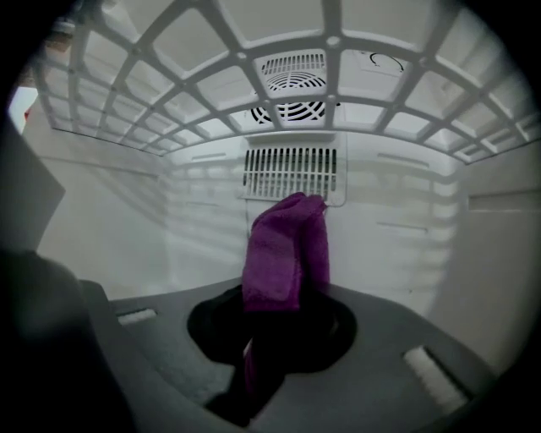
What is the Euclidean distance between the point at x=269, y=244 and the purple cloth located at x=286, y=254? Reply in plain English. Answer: Somewhere around 1.3 cm.
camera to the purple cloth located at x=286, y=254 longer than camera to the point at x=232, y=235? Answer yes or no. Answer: No
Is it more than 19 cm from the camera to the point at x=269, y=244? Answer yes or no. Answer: No
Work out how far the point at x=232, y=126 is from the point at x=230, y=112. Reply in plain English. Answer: approx 1.8 cm
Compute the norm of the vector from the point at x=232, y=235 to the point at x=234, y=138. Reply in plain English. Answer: approx 10.4 cm
